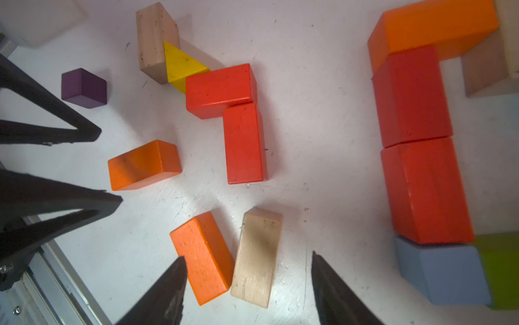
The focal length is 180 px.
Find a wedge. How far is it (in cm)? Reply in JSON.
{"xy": [180, 66], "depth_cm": 16.6}
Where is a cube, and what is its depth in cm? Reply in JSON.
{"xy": [83, 87], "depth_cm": 20.0}
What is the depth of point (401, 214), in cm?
12.8
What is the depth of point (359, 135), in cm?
15.3
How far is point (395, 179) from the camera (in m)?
0.13
